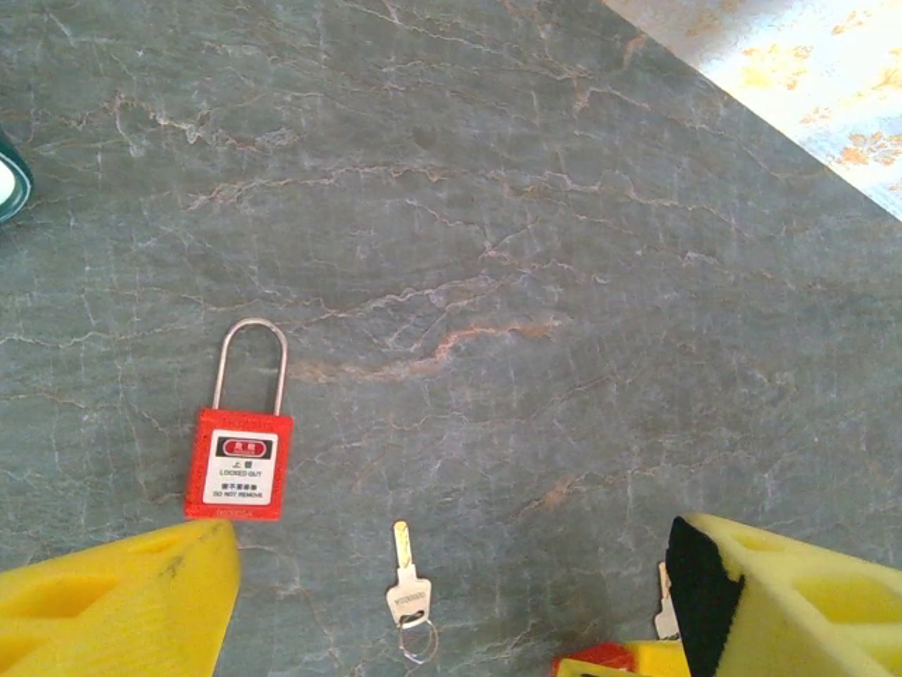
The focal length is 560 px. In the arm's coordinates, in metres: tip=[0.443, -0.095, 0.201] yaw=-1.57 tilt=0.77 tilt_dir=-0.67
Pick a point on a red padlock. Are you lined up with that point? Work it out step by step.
Red padlock: at (240, 464)
Going straight down, the gripper lands at: (256, 465)
Offset right in the picture ≈ -0.006 m
Offset up in the picture ≈ 0.001 m
Picture right, in the arm's axes = (cos(yaw), sin(yaw)) = (cos(-1.57), sin(-1.57)) = (0.001, -1.000)
Picture up, in the arm's axes = (-sin(yaw), cos(yaw)) = (1.000, 0.001)
Move = offset right × picture right + offset up × picture up = -0.006 × (0.001, -1.000) + 0.001 × (1.000, 0.001) = (0.001, 0.006) m
Goal = tip + move = (0.443, -0.095) + (0.001, 0.006) = (0.444, -0.089) m
Distance to move = √(0.001² + 0.006²) = 0.006 m
Lined up (within 0.02 m)? 0.006 < 0.02, so yes
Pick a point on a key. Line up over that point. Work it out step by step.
Key: at (409, 598)
Going straight down, the gripper lands at: (256, 465)
Offset right in the picture ≈ 0.081 m
Offset up in the picture ≈ -0.072 m
Picture right, in the arm's axes = (cos(yaw), sin(yaw)) = (cos(-1.57), sin(-1.57)) = (0.001, -1.000)
Picture up, in the arm's axes = (-sin(yaw), cos(yaw)) = (1.000, 0.001)
Move = offset right × picture right + offset up × picture up = 0.081 × (0.001, -1.000) + (-0.072) × (1.000, 0.001) = (-0.072, -0.081) m
Goal = tip + move = (0.443, -0.095) + (-0.072, -0.081) = (0.371, -0.176) m
Distance to move = √((-0.072)² + (-0.081)²) = 0.108 m
Lined up before moving (within 0.02 m)? 0.108 ≥ 0.02, so no
